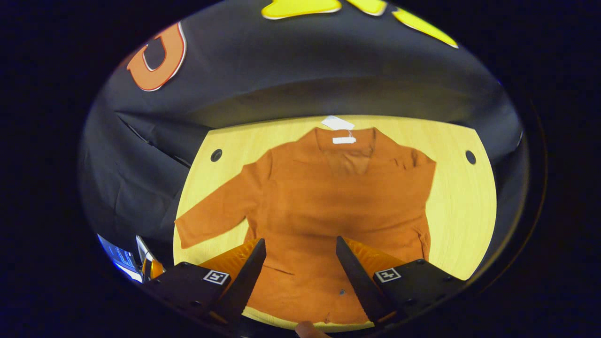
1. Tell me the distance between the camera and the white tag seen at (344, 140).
367 mm
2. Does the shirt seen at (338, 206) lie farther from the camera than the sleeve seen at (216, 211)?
No
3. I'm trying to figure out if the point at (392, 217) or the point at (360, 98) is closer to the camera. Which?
The point at (392, 217)
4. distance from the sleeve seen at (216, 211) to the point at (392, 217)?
436 mm
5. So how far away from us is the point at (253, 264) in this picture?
96 mm
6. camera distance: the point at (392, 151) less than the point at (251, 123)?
Yes
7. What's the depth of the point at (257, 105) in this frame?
367 mm
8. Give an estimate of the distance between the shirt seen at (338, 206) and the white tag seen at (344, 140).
190 mm
